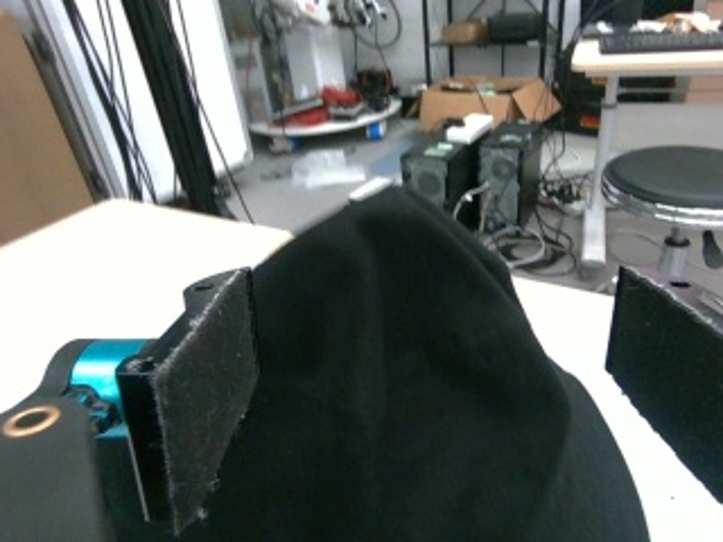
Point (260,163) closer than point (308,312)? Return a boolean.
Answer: False
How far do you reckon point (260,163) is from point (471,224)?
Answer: About 4.9 ft.
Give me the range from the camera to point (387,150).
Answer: About 9.0 ft.
